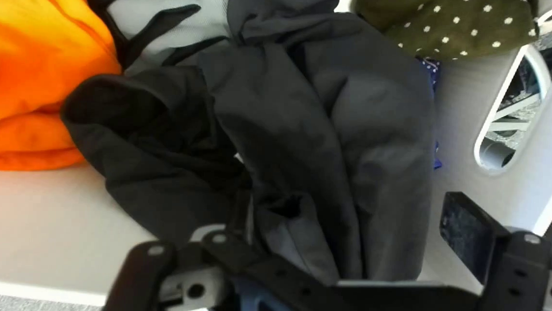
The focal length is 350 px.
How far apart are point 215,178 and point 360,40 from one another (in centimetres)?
12.4

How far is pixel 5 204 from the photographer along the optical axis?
212 millimetres

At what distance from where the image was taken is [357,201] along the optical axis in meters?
0.191

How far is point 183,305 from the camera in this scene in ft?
0.369

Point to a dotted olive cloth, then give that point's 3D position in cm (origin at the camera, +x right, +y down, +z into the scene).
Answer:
(453, 17), at (10.4, -8.1, 20.6)

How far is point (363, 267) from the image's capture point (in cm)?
19.2

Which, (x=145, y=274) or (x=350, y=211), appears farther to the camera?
(x=350, y=211)

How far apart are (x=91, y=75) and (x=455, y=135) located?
0.238 metres

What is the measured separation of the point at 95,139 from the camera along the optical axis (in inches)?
8.44

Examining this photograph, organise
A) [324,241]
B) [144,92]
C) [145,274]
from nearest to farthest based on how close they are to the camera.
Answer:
[145,274]
[324,241]
[144,92]

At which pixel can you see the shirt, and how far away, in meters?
(329, 124), 0.195 meters

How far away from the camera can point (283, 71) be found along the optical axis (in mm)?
200

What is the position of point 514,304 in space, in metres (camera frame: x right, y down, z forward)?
(0.053, 0.033, 0.078)

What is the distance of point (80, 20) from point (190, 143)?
9.4 cm

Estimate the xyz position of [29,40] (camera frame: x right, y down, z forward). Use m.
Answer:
(-0.134, -0.063, 0.195)

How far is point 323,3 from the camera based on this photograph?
8.35 inches

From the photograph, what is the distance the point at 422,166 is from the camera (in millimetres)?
192

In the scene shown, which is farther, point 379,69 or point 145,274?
point 379,69

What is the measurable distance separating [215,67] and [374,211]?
0.122m
